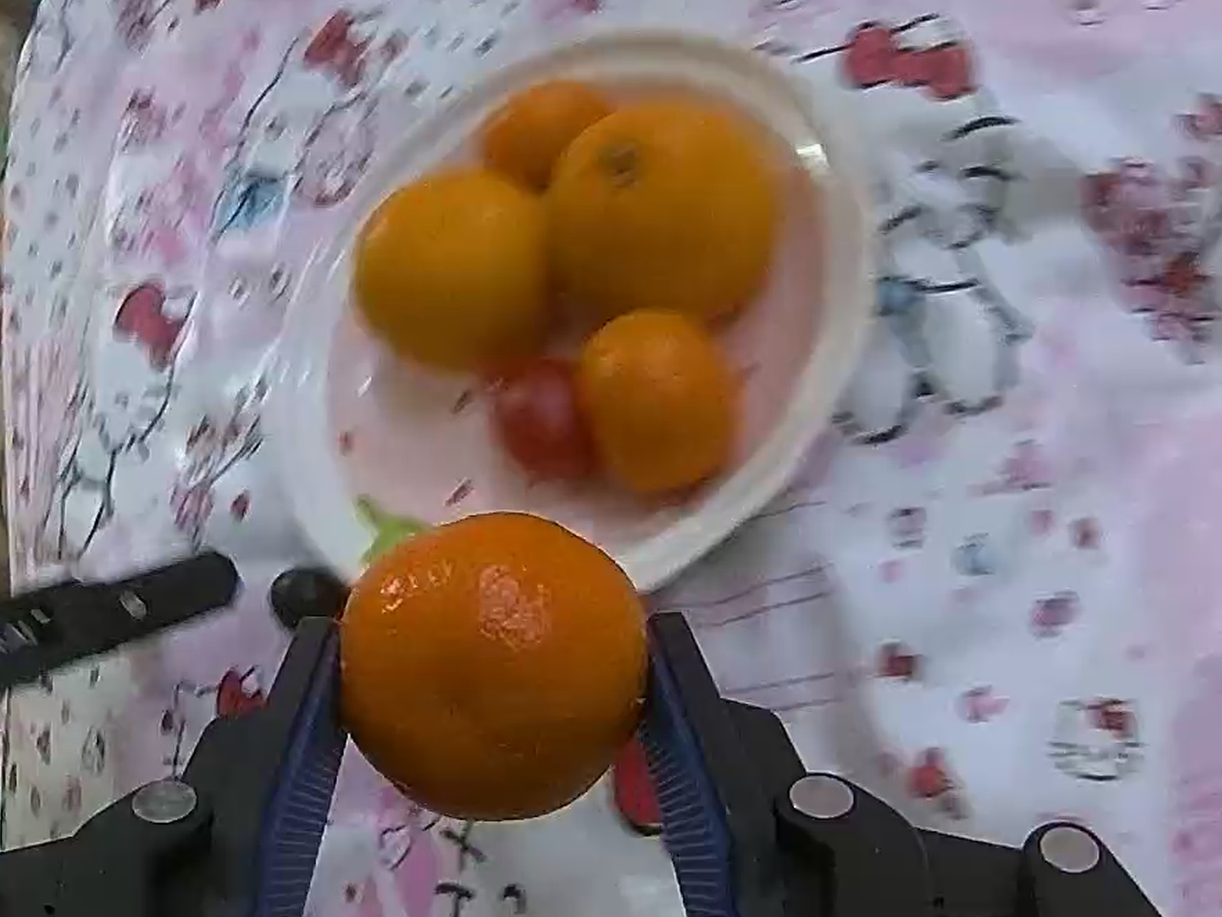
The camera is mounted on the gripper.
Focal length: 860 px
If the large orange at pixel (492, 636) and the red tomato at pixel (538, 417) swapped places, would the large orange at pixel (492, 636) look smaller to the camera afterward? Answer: yes
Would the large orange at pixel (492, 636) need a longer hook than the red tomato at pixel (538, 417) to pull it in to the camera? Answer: no
